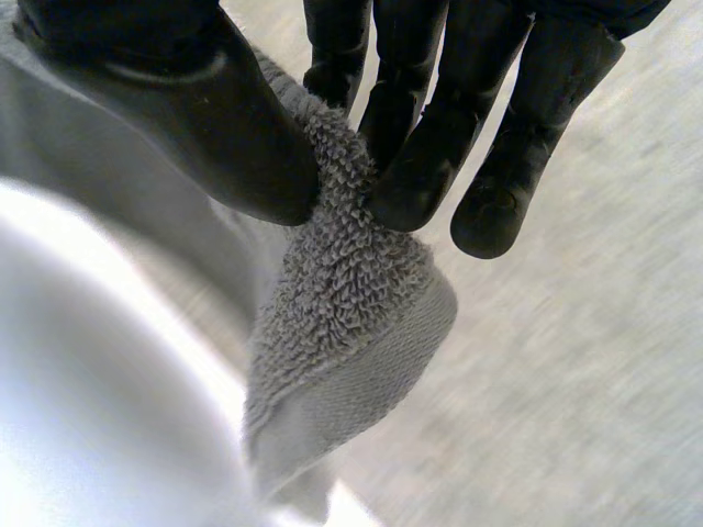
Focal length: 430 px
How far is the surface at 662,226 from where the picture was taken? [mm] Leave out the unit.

512

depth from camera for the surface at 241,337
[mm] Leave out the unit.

659

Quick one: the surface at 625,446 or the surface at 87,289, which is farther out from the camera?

surface at 87,289

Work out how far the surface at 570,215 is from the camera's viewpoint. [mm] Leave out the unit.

541

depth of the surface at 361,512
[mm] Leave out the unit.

568

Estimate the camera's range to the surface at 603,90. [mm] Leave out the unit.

542

